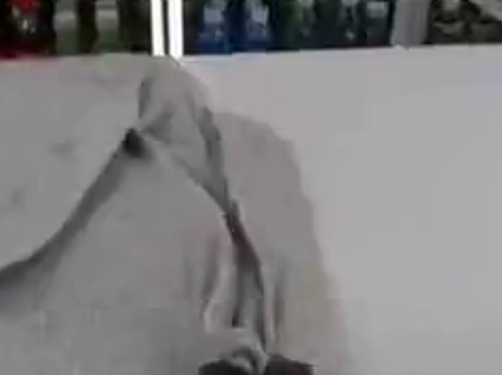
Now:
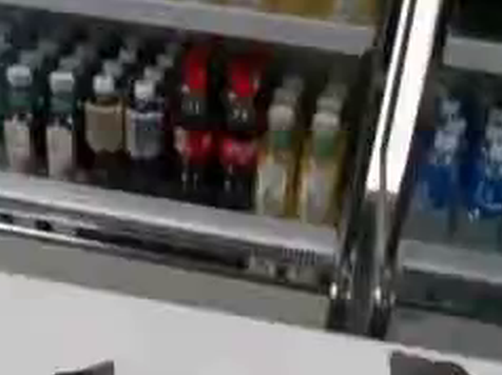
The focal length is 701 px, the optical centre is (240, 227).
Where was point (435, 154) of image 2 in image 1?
[206, 30]
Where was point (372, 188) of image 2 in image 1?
[160, 65]
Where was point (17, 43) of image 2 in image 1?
out of view
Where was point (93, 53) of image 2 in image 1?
out of view
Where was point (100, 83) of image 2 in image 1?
out of view
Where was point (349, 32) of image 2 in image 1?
out of view
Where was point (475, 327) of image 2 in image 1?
hidden
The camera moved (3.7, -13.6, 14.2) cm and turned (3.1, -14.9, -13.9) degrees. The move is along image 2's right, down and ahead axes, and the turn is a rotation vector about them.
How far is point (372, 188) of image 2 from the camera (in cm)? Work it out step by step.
Match in image 1: (160, 65)
Lens distortion: small
Corrected for the turn = (160, 65) rotated by (-3.1, 14.9, 13.9) degrees = (378, 110)
Disparity in y = 110 − 188 = -78 px
Pixels from centre = 110 − 227 = -117 px
Depth = (focal length × move down − pixels from centre × move ahead) / disparity = (701 × (-13.6) − (-117) × 14.2) / (-78) = (-9533.6 − (-1661.4)) / (-78) = -7872.2 / (-78) = 100.9 cm
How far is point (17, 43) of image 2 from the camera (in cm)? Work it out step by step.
Match in image 1: out of view, so can't triangulate
Depth ≈ 122.3 cm
